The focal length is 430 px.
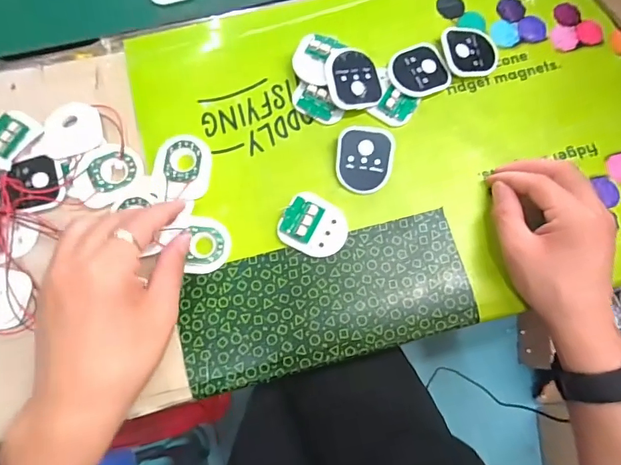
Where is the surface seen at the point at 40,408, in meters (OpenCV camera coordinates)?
(-0.149, 0.097, 0.236)

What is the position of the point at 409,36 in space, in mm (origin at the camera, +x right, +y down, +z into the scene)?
(98, -193, 421)

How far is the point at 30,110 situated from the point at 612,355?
0.531m

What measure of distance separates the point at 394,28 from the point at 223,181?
0.228 metres

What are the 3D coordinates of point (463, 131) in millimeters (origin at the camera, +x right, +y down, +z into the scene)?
(145, -96, 406)

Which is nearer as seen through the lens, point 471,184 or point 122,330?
point 122,330

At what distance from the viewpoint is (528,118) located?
0.411m

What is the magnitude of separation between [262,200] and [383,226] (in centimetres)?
10.9

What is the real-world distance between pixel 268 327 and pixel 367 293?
0.286 ft

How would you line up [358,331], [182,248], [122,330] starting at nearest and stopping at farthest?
[122,330] < [182,248] < [358,331]

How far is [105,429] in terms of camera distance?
9.30 inches

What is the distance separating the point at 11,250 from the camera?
14.01 inches

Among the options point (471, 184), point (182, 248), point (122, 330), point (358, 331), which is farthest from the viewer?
point (471, 184)

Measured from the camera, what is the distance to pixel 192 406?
2.911 ft

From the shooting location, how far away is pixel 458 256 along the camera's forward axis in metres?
0.372

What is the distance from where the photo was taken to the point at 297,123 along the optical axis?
0.398 meters

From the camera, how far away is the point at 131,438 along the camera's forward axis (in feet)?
2.677

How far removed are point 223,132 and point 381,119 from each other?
0.482ft

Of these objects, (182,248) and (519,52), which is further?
(519,52)

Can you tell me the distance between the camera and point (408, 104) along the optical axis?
39.5cm

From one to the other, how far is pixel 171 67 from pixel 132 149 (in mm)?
93

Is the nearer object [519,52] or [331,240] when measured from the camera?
[331,240]

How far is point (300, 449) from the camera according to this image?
45.6 cm
